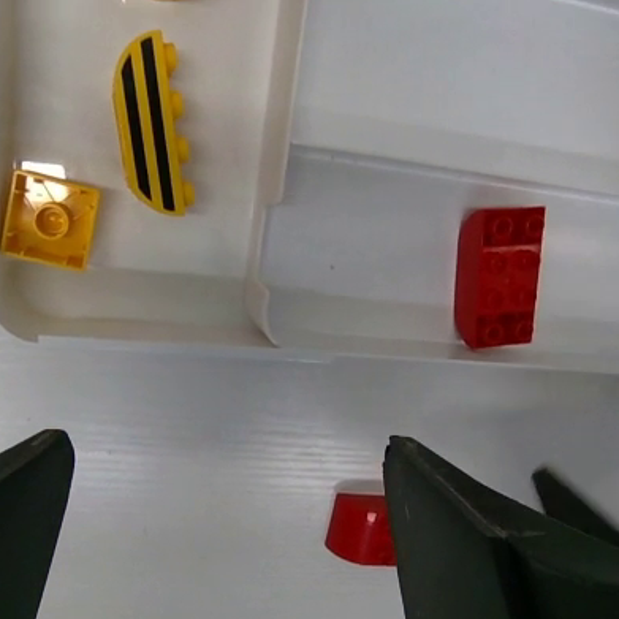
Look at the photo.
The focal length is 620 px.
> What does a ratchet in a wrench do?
It lets the handle swing back without turning the fastener the other way.
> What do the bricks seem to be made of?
Shiny plastic
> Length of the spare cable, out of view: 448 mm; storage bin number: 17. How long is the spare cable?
The spare cable is 448 mm long.
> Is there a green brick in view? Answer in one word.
No
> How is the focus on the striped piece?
It is fairly clear, though the image is slightly soft.
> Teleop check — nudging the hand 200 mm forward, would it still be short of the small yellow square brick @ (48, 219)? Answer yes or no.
No
